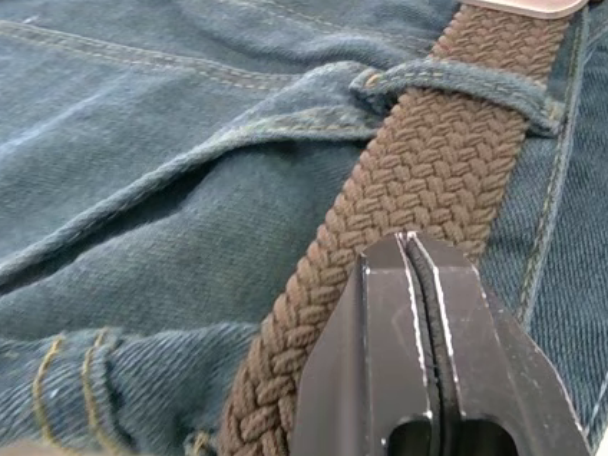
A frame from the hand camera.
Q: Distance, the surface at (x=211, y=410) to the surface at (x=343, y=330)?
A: About 1.3 inches
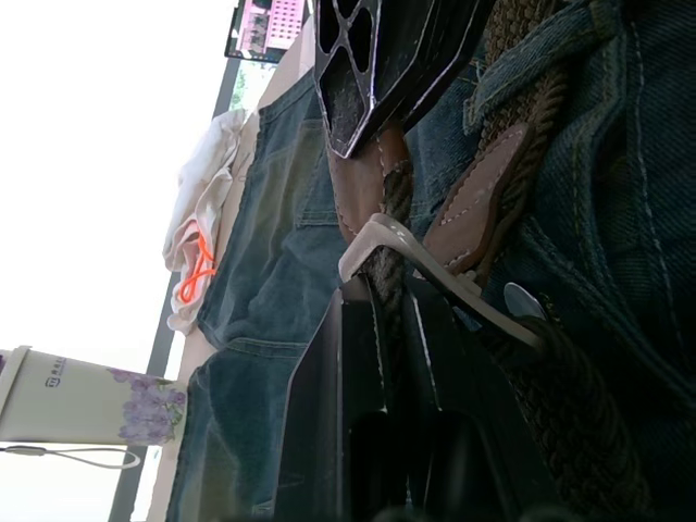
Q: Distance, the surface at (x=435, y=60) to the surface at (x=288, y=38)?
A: About 34.0 inches
